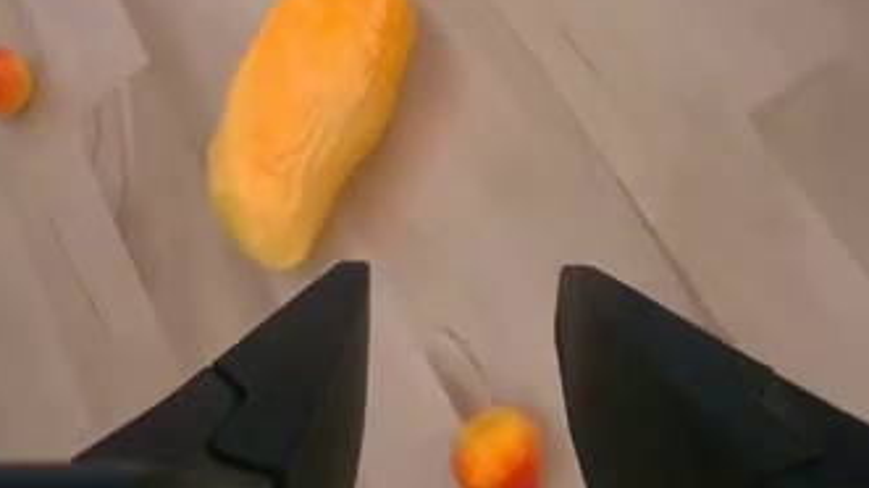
| end effector lateral offset to the oblong yellow fruit | Left: 4.2 centimeters |
| forward reach from fingertips to the oblong yellow fruit | 18.5 centimeters |
